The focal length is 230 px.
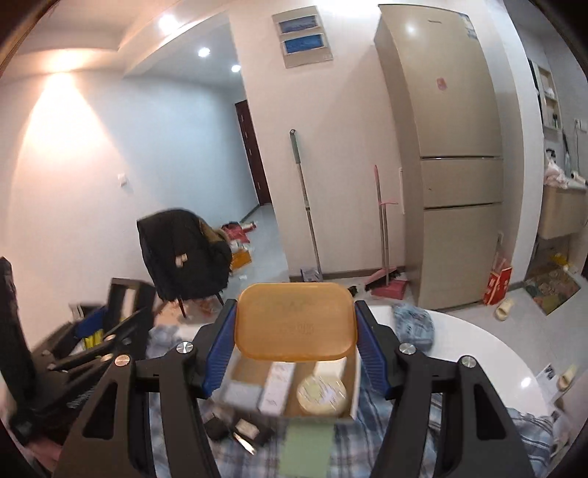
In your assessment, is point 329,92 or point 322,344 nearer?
point 322,344

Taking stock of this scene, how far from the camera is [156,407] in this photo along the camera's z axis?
30.1 centimetres

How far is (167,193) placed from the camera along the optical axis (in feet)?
7.084

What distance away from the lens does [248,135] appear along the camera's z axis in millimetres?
3963

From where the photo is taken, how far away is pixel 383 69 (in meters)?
1.020

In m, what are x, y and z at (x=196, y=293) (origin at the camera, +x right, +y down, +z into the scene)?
(-0.687, 0.339, 1.486)

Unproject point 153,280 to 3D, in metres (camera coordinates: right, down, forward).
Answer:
(-1.022, 0.257, 1.418)

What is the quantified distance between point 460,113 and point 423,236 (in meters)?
0.678

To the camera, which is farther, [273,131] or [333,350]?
[273,131]

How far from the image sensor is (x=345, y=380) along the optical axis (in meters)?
0.321

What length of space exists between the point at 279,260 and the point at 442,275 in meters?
1.623

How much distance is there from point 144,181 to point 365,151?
6.593 ft

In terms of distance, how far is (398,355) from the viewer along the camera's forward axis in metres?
0.067

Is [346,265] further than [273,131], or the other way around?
[346,265]

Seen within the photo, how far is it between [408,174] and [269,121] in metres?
0.981

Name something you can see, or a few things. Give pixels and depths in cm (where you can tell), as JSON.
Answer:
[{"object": "draped chair", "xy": [184, 254], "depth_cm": 139.5}, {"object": "open cardboard box", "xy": [355, 379], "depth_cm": 28.9}, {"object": "translucent orange rounded box", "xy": [296, 322], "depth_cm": 10.6}, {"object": "white round table", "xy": [478, 346]}, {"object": "round tin", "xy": [322, 395], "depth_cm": 26.8}, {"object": "plaid cloth", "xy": [368, 441]}]

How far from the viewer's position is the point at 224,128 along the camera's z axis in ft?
11.078

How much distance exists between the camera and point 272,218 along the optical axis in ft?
12.124
